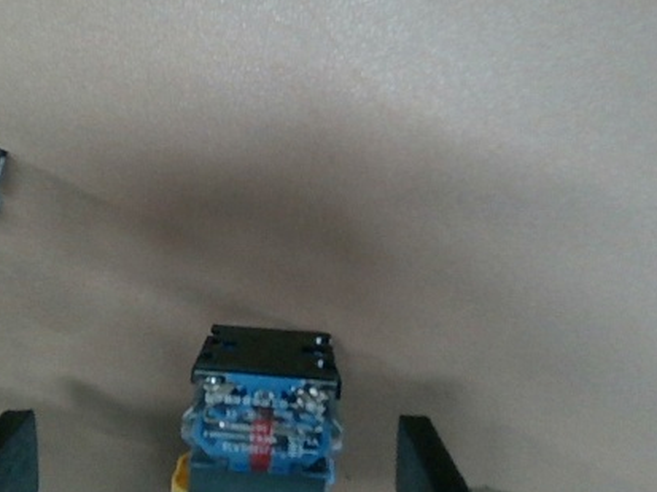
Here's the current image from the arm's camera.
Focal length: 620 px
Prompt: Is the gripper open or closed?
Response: open

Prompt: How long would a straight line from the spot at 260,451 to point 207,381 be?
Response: 2.0 centimeters

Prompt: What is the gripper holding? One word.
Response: Nothing

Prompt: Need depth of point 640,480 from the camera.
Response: 17.9 centimeters

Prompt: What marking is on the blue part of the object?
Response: a red vertical stripe

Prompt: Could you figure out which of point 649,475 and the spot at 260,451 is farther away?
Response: point 649,475

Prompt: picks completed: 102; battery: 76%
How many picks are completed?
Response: 102 picks are completed.

